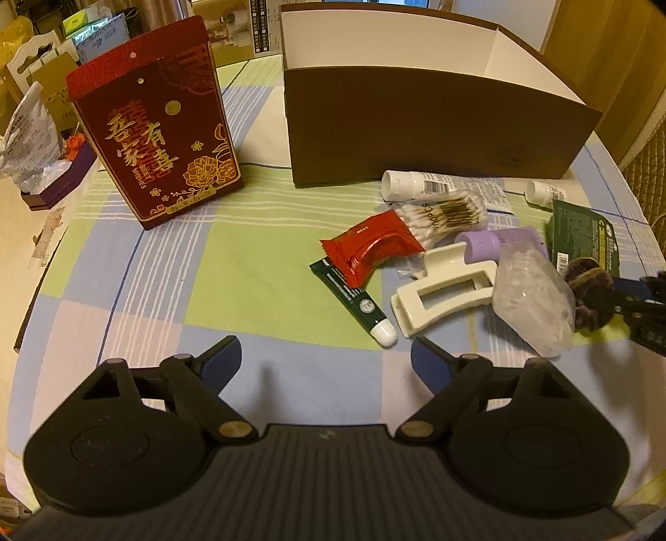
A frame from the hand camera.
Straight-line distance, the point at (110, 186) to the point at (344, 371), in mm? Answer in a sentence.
The Euclidean distance from the point at (110, 186) to the point at (344, 371) measures 331 millimeters.
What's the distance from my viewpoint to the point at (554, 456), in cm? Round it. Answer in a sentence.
The point at (554, 456) has a depth from the camera of 4 centimeters.
